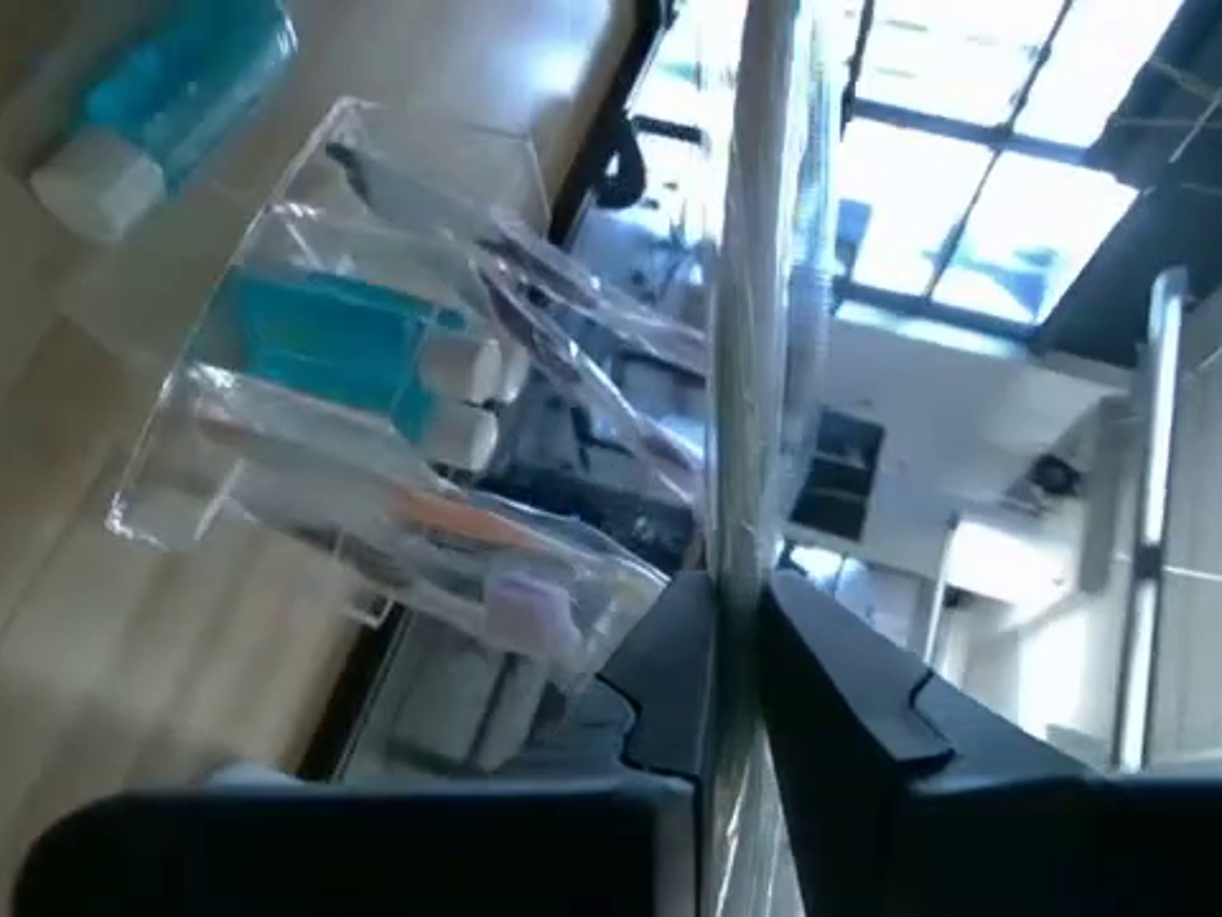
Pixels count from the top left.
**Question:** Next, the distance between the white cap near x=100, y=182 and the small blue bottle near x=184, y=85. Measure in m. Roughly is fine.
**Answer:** About 0.04 metres.

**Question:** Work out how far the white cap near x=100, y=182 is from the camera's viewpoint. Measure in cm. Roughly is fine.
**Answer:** About 21 centimetres.

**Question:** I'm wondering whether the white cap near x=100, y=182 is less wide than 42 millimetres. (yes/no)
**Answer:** Yes.

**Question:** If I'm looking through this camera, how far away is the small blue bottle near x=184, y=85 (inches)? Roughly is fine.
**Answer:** About 9 inches.

